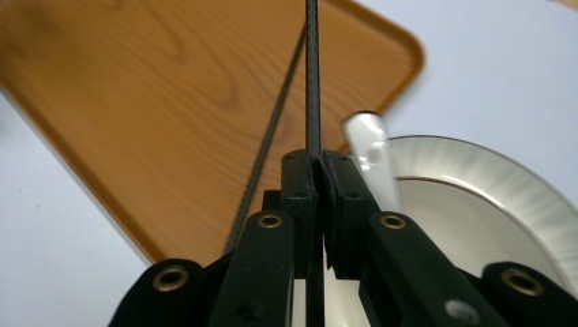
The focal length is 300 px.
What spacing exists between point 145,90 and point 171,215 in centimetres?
11.6

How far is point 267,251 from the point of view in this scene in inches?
2.42

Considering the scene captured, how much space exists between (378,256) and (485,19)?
29.8 cm

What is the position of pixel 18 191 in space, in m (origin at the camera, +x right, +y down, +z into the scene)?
(-0.203, 0.021, 0.222)

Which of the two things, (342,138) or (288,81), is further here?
(288,81)

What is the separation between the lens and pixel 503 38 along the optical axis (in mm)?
258

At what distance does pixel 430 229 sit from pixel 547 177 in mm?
97

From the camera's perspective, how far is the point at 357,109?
0.235 metres

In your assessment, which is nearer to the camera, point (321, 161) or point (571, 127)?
point (321, 161)

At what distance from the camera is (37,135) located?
0.785 feet

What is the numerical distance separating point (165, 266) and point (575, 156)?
27.9cm

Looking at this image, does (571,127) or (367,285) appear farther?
(571,127)

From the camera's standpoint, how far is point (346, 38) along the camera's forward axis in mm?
263

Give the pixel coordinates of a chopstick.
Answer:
(311, 75)

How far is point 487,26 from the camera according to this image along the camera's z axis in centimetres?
26.3

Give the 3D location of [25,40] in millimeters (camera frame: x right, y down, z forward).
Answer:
(-252, -118, 282)

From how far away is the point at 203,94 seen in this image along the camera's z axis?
24.8 centimetres

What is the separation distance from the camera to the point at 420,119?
23.1 centimetres
